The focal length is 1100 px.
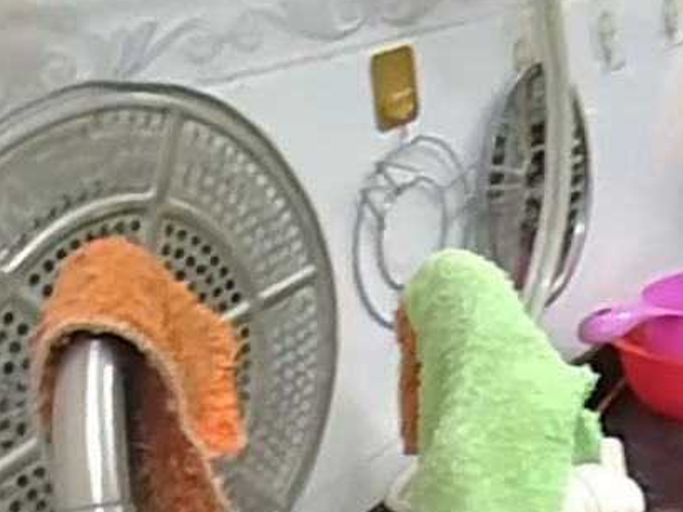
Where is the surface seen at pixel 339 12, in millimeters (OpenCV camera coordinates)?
(-1, -165, 760)

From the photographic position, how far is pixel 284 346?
2.338ft

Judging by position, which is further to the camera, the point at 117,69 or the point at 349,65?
the point at 349,65

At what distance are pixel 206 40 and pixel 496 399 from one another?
0.289 m

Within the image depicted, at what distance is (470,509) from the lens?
0.495m

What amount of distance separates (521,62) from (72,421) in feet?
2.358

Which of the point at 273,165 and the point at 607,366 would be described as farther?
the point at 607,366

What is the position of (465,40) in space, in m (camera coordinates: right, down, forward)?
(0.100, -0.173, 0.905)

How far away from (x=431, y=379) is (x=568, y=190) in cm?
52.5

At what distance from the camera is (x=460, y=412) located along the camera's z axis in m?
0.516

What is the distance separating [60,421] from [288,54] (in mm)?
426

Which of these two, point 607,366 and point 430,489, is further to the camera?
point 607,366

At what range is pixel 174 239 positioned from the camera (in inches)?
25.03

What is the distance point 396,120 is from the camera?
806 millimetres

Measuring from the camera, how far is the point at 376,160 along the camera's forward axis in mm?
804

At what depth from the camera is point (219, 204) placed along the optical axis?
2.145 feet

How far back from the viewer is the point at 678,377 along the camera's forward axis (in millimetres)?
1065

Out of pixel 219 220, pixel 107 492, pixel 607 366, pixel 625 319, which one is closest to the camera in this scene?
pixel 107 492

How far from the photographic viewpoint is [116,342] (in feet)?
1.149

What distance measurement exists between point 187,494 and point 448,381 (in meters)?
0.188

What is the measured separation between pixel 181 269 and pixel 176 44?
129mm

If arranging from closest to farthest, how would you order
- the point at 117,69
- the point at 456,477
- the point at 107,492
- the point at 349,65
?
the point at 107,492 → the point at 456,477 → the point at 117,69 → the point at 349,65

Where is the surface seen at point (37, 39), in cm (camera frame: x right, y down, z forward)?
(-15.5, -11.0, 56.9)
